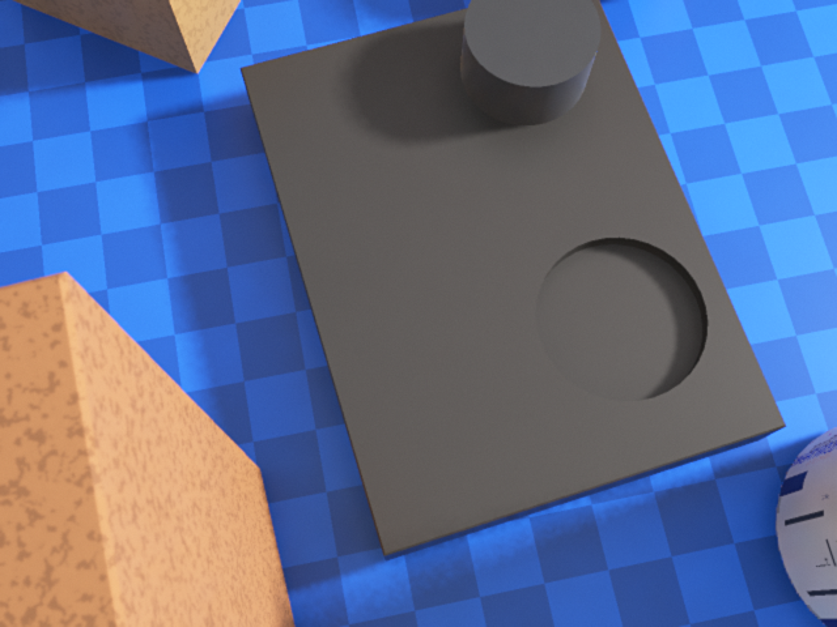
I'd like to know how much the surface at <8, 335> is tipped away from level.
0 degrees
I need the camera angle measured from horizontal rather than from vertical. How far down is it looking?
72 degrees
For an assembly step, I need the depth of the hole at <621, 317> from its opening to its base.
0.005 m
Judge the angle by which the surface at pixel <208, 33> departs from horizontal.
90 degrees
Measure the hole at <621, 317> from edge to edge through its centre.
0.049 m
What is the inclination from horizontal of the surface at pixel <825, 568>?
90 degrees
